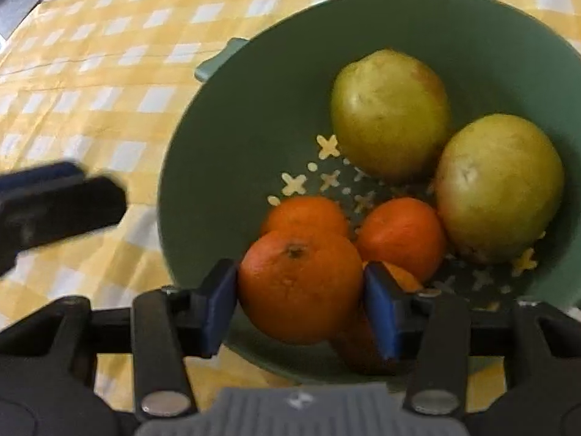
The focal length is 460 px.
farther target (the orange, the colander): the colander
the orange - width: 3.6 cm
straight-line distance the orange located at (299, 287) to the colander located at (217, 142): 12.3 cm
